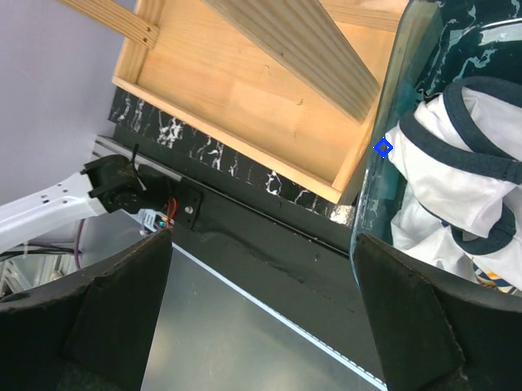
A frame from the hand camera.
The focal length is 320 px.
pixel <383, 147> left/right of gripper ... Right
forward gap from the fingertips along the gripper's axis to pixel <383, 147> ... 6.7 in
